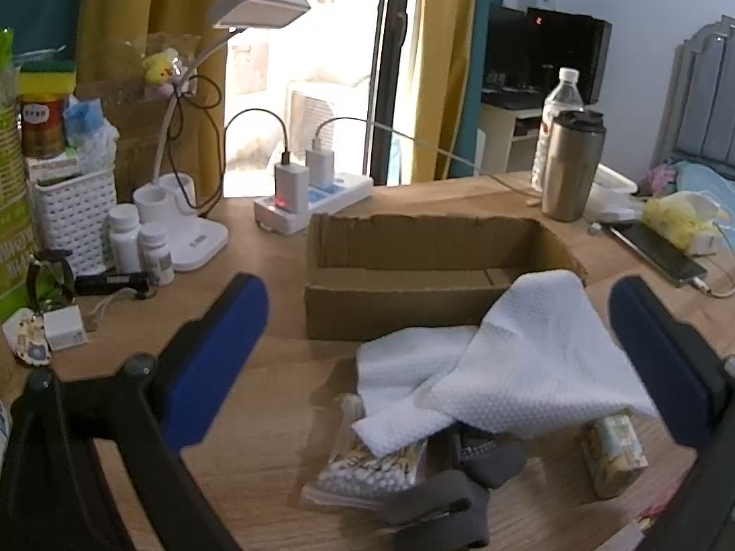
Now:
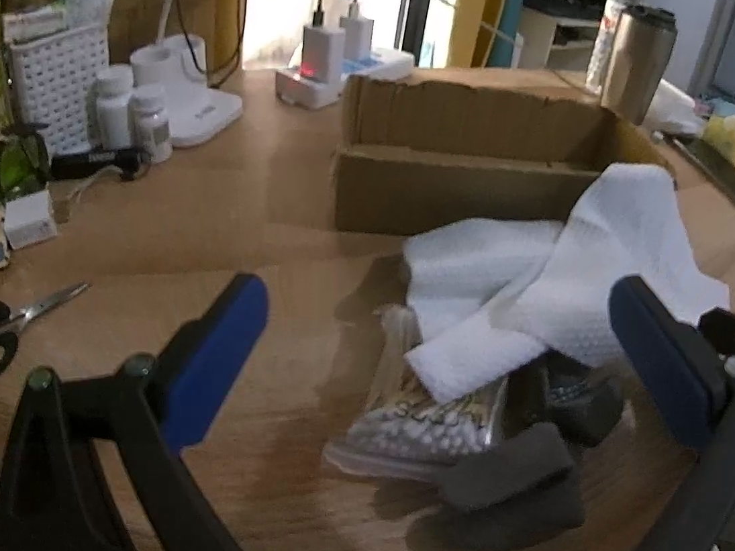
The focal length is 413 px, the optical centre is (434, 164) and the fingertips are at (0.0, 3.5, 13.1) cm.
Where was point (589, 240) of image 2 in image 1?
[496, 340]
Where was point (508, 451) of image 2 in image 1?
[424, 488]
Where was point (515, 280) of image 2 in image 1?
[435, 373]
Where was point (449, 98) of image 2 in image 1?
[394, 227]
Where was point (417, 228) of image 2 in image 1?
[368, 336]
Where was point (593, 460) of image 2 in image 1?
[500, 497]
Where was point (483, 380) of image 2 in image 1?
[407, 442]
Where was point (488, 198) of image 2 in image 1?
[421, 312]
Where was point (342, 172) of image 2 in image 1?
[308, 299]
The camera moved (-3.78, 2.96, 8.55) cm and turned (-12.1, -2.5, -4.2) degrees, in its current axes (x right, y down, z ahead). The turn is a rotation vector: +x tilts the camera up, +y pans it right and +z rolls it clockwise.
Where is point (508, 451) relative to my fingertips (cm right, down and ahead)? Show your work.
In image 1: (424, 488)
Lens distortion: too large to triangulate
Estimated depth ≈ 12.9 cm
Right of the camera ≈ 2.9 cm
Down from the camera ≈ 11.0 cm
From the fingertips = (right, down, depth) − fingertips = (2.9, 11.0, 12.9) − (0.0, 3.5, 13.1) = (2.9, 7.5, -0.2) cm
Would closing now pinch that exact spot? no
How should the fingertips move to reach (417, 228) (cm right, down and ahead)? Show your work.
In image 1: (368, 336)
Lens distortion: too large to triangulate
Estimated depth ≈ 28.3 cm
Right of the camera = (x − centre x) × depth ÷ focal length = (417 − 434) × 28.3 ÷ 413 = -1.2 cm
Down from the camera = (y − centre y) × depth ÷ focal length = (228 − 164) × 28.3 ÷ 413 = 4.4 cm
From the fingertips = (right, down, depth) − fingertips = (-1.2, 4.4, 28.3) − (0.0, 3.5, 13.1) = (-1.2, 0.9, 15.2) cm
Would closing now pinch that exact spot? no
